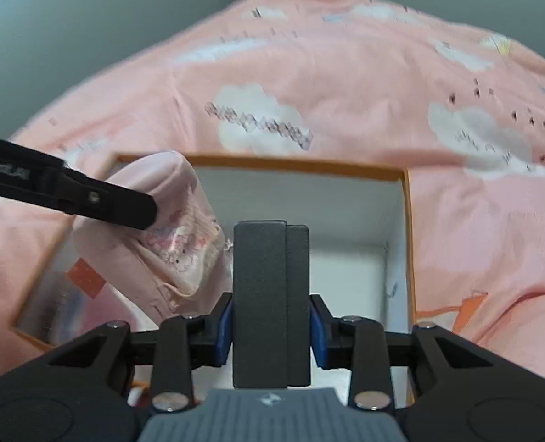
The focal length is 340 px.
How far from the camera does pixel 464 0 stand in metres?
1.28

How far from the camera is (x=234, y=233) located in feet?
0.44

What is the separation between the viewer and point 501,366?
0.06 m

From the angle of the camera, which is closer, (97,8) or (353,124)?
(353,124)

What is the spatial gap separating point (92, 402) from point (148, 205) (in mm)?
145

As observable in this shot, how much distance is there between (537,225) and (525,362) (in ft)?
0.63

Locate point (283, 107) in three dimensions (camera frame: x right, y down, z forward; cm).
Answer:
(1.6, -16.4, 48.2)

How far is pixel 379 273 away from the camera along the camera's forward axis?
0.34 m

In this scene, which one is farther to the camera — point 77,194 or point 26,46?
point 26,46

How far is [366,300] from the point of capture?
0.32m

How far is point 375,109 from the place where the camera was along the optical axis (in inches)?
17.65

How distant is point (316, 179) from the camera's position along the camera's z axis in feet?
1.01

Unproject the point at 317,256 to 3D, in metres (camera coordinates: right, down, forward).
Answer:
(0.048, 0.038, 0.361)

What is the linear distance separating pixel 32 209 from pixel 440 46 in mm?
819

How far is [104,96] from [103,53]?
97.8 cm

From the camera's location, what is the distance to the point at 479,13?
1.28 metres

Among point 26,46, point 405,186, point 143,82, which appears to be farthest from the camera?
point 26,46

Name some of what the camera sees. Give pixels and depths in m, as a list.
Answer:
- box (305, 163): 0.296 m
- dark grey rectangular case (272, 302): 0.127 m
